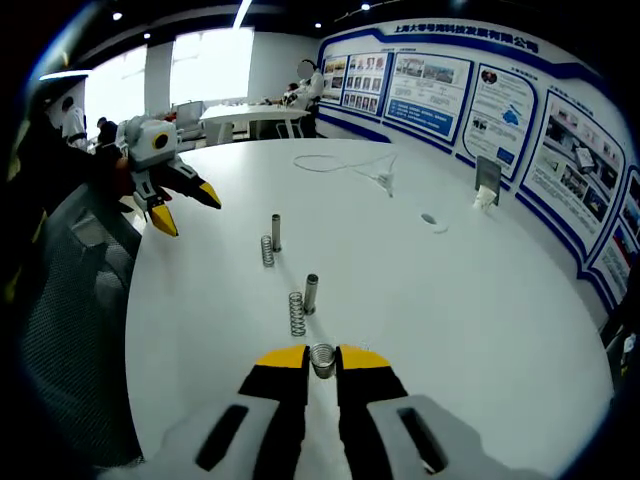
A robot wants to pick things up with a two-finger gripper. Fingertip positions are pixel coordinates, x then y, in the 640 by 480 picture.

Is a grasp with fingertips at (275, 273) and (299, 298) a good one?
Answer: No

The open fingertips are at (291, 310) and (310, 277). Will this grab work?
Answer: Yes

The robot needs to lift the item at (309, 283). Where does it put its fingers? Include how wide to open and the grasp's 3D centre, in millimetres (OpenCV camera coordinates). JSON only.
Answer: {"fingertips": [[296, 306], [320, 285]], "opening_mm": 39, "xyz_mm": [-16, 54, 221]}

